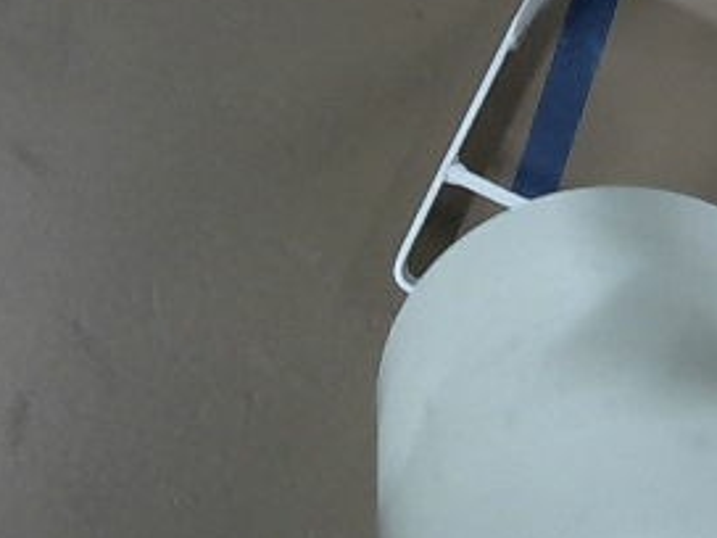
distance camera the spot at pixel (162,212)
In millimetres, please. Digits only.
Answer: 276
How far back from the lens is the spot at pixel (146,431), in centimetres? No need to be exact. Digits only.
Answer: 28
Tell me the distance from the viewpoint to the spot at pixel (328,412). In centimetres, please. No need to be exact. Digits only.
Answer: 28
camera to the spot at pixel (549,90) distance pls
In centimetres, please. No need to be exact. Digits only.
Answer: 26
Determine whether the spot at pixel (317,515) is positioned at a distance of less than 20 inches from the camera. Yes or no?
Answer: yes
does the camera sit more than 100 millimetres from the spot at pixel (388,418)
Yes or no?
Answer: yes
